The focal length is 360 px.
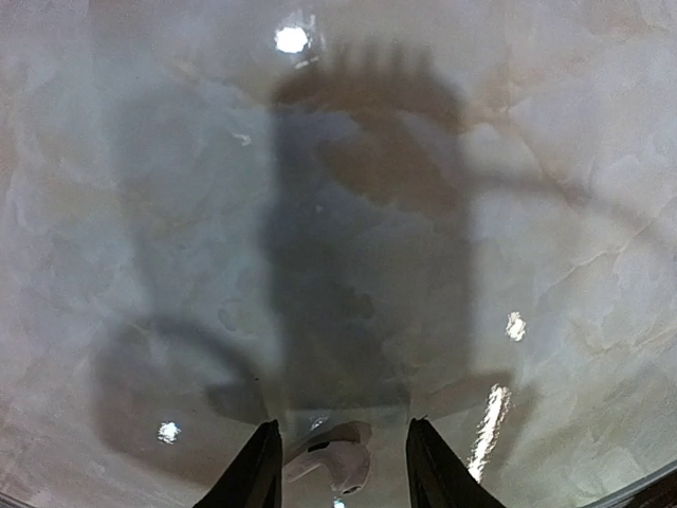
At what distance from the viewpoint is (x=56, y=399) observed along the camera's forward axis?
96 mm

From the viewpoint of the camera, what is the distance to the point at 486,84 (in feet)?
0.21

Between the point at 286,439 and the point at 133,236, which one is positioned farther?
the point at 286,439

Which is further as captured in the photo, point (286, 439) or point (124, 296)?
point (286, 439)

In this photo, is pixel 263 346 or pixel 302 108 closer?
pixel 302 108

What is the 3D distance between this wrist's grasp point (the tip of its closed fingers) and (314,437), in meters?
0.01

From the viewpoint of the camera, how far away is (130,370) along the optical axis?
0.09 metres

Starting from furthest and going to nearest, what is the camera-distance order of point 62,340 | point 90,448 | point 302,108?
point 90,448, point 62,340, point 302,108

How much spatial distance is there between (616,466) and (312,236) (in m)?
0.20

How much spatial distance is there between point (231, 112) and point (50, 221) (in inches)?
2.20

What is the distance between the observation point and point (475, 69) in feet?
0.20

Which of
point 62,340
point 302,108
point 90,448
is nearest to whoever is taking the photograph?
point 302,108

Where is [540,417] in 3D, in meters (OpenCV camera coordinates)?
(0.070, 0.058, 0.104)

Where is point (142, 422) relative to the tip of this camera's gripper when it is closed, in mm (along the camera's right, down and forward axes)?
(-67, 4, 5)

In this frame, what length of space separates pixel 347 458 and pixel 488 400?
46 mm

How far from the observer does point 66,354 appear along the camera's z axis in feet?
0.28

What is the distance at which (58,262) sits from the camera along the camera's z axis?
7.5 cm

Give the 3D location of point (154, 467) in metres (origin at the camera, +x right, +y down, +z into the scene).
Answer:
(-0.071, 0.083, 0.109)

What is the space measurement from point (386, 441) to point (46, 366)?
0.383ft

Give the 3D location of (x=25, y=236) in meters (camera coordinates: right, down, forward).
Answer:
(-0.085, -0.004, 0.071)

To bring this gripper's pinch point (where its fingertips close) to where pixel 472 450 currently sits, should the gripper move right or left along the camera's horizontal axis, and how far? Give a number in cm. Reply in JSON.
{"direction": "right", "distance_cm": 4.5}

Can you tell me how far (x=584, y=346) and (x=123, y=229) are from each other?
0.13m

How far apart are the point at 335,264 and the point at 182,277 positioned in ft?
0.12

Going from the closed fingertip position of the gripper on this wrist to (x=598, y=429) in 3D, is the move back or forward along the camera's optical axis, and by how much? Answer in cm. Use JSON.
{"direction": "forward", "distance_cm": 1.9}

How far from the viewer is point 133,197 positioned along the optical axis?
2.74 inches

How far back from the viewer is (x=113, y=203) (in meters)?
0.07

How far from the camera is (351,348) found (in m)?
0.09
